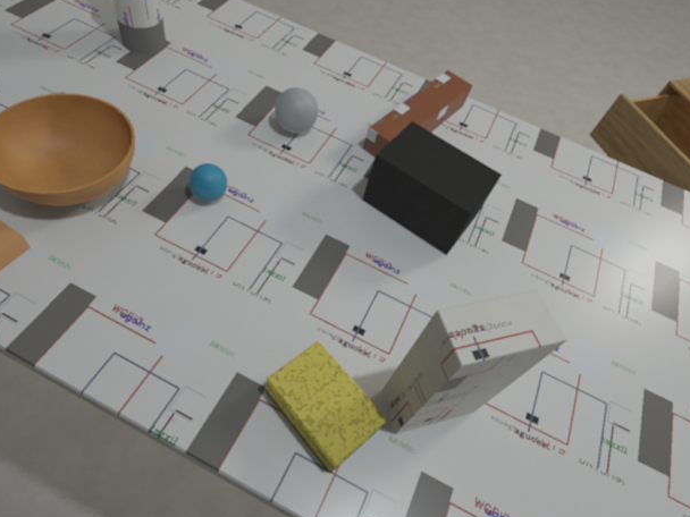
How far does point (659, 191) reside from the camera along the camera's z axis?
2.346 feet

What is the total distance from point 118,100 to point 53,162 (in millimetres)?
129

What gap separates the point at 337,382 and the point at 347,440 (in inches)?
1.98

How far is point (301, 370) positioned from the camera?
0.440 metres

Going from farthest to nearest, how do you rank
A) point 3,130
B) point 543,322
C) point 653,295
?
point 653,295 → point 3,130 → point 543,322

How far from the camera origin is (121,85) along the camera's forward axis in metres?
0.650

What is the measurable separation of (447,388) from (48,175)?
485mm

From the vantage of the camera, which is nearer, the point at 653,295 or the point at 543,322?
the point at 543,322

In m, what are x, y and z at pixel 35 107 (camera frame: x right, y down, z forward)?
(-0.344, -0.168, 0.542)

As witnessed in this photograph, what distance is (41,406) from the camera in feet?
4.062

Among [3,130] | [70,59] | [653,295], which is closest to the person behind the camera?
[3,130]

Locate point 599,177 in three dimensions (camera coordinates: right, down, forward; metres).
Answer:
(0.364, -0.116, 0.709)

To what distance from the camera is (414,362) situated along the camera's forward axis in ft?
1.273

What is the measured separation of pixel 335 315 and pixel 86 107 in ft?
1.221

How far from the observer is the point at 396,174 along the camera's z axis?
54.5cm

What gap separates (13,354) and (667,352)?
0.673m

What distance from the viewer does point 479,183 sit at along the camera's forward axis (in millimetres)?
547

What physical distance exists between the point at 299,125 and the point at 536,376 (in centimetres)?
40.4

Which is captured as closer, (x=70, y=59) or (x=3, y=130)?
(x=3, y=130)

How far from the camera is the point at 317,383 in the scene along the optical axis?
0.436 meters

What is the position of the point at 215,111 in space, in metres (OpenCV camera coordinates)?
(-0.173, -0.195, 0.652)

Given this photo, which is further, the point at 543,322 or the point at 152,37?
the point at 152,37

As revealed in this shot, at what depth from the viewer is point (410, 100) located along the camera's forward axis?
2.208 ft
